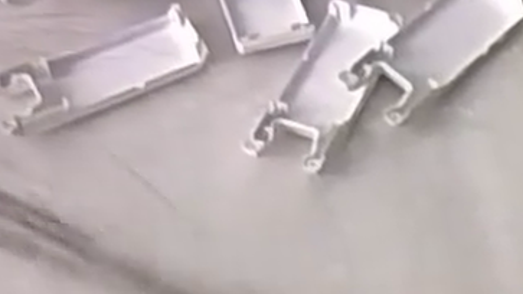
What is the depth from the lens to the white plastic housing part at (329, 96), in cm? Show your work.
Opposite edges: (354, 1), (261, 154)
Real size parallel to the image plane ≈ 8.5 cm
Size in the image = sqrt((354 - 261)^2 + (154 - 1)^2) = 179 px
Focal length ≈ 1110 px
Distance from the camera = focal length * real size / size in the image = 1110 * 8.5 / 179 = 52.7 cm
